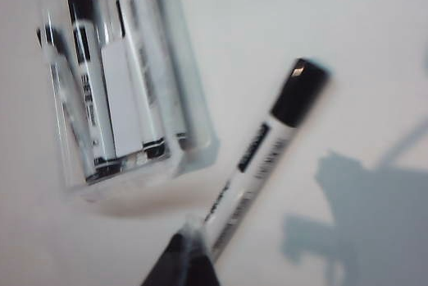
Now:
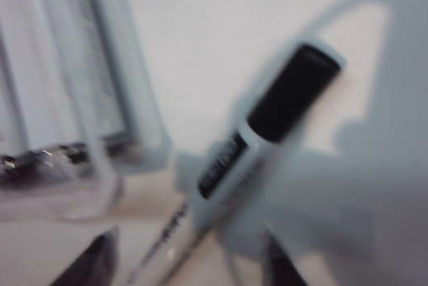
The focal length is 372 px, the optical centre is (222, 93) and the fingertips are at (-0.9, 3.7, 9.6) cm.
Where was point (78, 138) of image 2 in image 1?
[156, 136]
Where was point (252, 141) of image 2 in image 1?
[274, 125]
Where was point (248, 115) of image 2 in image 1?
[270, 109]
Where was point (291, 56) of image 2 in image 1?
[295, 65]
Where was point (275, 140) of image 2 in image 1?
[288, 124]
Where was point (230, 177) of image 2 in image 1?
[259, 152]
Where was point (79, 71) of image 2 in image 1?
[162, 81]
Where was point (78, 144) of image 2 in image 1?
[156, 140]
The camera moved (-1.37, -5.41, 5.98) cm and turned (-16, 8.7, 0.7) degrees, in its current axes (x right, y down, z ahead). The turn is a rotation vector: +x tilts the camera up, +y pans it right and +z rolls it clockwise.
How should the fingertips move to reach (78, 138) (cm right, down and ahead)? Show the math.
Match in image 1: (156, 136)
Lens distortion: small
With the camera's turn undone = (156, 136) rotated by (16, -8.7, -0.7) degrees = (95, 32)
Parallax in y = 32 - 138 = -106 px
Pixels from centre = 32 - 93 = -61 px
Depth = (focal length · move down - pixels from centre · move ahead) / parallax = (372 · (-5.41) - (-61) · 5.98) / (-106) = (-2012.52 - (-364.78)) / (-106) = -1647.74 / (-106) = 15.5 cm
Right of the camera = (x - centre x) · depth / focal length = (78 - 222) · 15.5 / 372 = -6.0 cm
Down from the camera = (y - centre y) · depth / focal length = (138 - 93) · 15.5 / 372 = 1.9 cm
Offset = (right, down, depth) - fingertips = (-6.0, 1.9, 15.5) - (-0.9, 3.7, 9.6) = (-5.1, -1.8, 5.9) cm
Between the fingers? no
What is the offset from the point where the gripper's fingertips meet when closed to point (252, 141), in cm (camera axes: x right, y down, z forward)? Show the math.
Match in image 1: (274, 125)
Lens distortion: small
With the camera's turn undone = (274, 125) rotated by (16, -8.7, -0.7) degrees = (217, 20)
Parallax in y = 20 - 141 = -121 px
Pixels from centre = 20 - 93 = -73 px
Depth = (focal length · move down - pixels from centre · move ahead) / parallax = (372 · (-5.41) - (-73) · 5.98) / (-121) = (-2012.52 - (-436.54)) / (-121) = -1575.98 / (-121) = 13.0 cm
Right of the camera = (x - centre x) · depth / focal length = (252 - 222) · 13.0 / 372 = 1.0 cm
Down from the camera = (y - centre y) · depth / focal length = (141 - 93) · 13.0 / 372 = 1.7 cm
Offset = (right, down, depth) - fingertips = (1.0, 1.7, 13.0) - (-0.9, 3.7, 9.6) = (1.9, -2.0, 3.4) cm
Between the fingers? no
